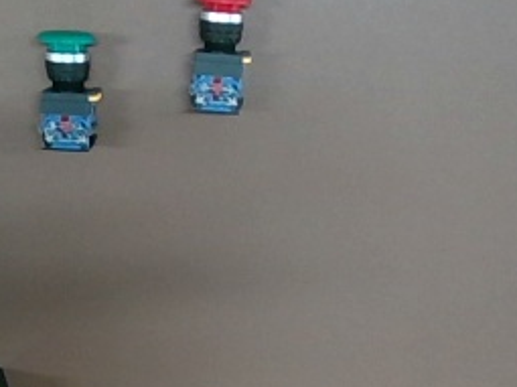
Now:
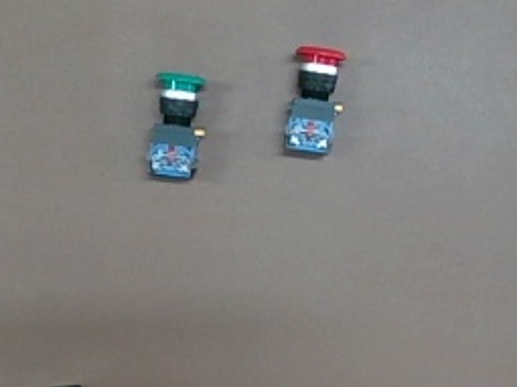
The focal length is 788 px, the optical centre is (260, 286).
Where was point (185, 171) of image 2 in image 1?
[83, 142]
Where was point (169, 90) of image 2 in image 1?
[54, 53]
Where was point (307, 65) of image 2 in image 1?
[207, 14]
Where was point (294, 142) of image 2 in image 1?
[200, 103]
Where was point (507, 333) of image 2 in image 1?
[441, 282]
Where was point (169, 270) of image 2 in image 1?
[79, 244]
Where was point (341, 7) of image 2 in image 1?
out of view
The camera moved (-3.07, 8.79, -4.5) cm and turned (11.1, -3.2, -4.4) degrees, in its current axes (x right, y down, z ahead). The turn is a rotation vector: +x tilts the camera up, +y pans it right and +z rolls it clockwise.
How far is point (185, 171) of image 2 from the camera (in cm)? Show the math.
In image 1: (83, 142)
Lens distortion: small
Without the rotation = (83, 142) rotated by (-11.1, 3.2, 4.4) degrees = (137, 286)
Disparity in y = 286 - 171 = 115 px
Pixels from centre = 286 - 286 = 0 px
Depth = (focal length · move down - pixels from centre · move ahead) / disparity = (788 · 8.79 - 0 · (-4.5)) / 115 = (6926.52 - 0) / 115 = 6926.52 / 115 = 60.2 cm
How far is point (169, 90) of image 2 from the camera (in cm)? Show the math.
In image 1: (54, 53)
Lens distortion: small
Without the rotation = (54, 53) rotated by (-11.1, 3.2, 4.4) degrees = (119, 201)
Disparity in y = 201 - 90 = 111 px
Pixels from centre = 201 - 286 = -85 px
Depth = (focal length · move down - pixels from centre · move ahead) / disparity = (788 · 8.79 - (-85) · (-4.5)) / 111 = (6926.52 - 382.5) / 111 = 6544.02 / 111 = 59.0 cm
